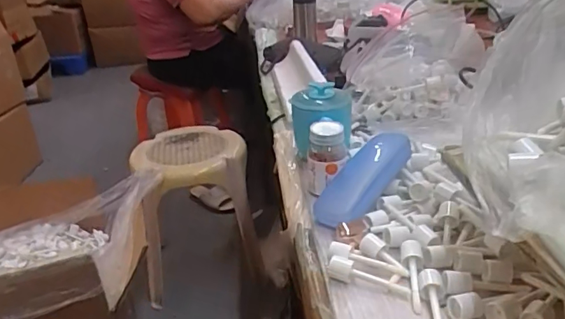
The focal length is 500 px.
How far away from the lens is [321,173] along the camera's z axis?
23.00 inches

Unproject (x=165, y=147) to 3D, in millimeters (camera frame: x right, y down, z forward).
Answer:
(-363, -39, 1545)

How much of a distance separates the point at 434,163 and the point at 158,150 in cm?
111.1

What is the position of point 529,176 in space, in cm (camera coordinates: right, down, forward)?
(16.3, 1.1, 32.5)

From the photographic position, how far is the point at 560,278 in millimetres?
294

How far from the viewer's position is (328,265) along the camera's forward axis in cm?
46.4

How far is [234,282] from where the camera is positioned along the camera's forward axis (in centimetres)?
167.0

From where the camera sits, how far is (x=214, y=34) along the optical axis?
2.044m

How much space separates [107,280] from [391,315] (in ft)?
2.538

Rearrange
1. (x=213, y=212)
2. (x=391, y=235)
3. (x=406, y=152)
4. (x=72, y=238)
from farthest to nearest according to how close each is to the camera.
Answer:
(x=213, y=212), (x=72, y=238), (x=406, y=152), (x=391, y=235)

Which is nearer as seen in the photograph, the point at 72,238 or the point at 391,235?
the point at 391,235

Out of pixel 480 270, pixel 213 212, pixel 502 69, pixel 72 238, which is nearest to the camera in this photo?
pixel 502 69

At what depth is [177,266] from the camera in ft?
5.835

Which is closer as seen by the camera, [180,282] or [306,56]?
[306,56]

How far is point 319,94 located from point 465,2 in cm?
102.7

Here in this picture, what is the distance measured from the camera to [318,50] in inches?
50.19

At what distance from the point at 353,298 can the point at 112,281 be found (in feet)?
2.423

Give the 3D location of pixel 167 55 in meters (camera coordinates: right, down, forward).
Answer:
(-0.489, -0.442, 2.116)

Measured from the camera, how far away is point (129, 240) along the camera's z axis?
42.91 inches

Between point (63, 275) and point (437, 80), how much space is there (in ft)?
2.495

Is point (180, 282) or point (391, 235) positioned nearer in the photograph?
point (391, 235)

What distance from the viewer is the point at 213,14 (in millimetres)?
2000

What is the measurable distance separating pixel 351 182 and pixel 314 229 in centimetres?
7.5
